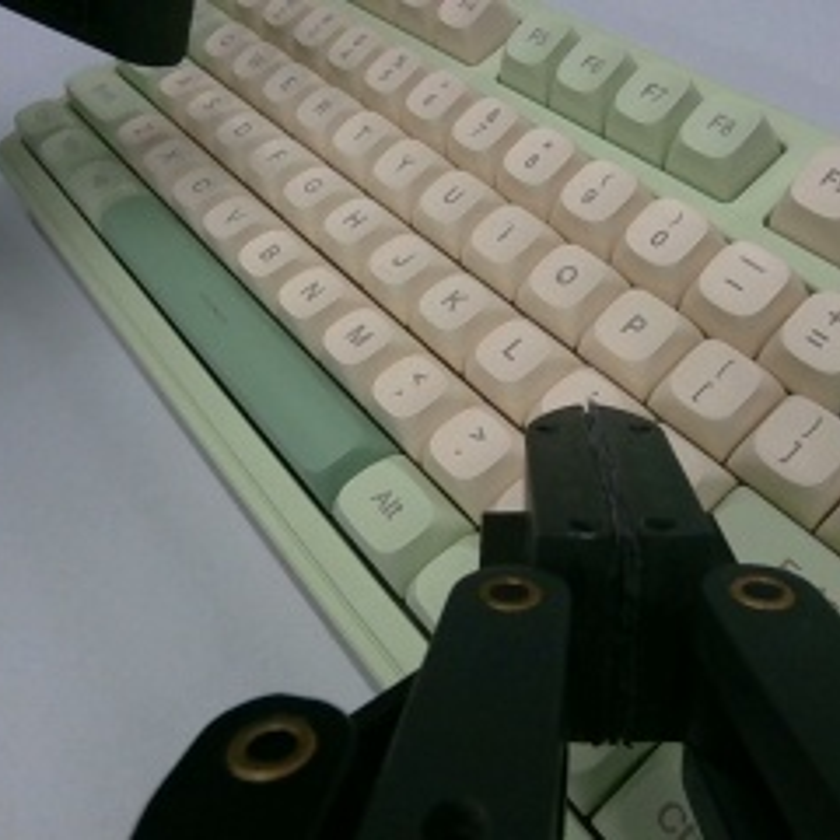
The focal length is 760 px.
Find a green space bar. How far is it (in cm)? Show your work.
Pixel: (302, 411)
Edge pixels: (211, 365), (267, 317)
Size in the image = sqrt((267 - 211)**2 + (365 - 317)**2) = 74 px
Physical size ~ 1.6 cm
Depth = focal length * physical size / size in the image = 760 * 1.6 / 74 = 16.4 cm
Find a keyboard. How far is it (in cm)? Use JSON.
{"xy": [421, 222], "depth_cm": 17.5}
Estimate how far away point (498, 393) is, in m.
0.146
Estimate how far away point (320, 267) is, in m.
0.172
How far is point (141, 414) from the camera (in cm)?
19.8
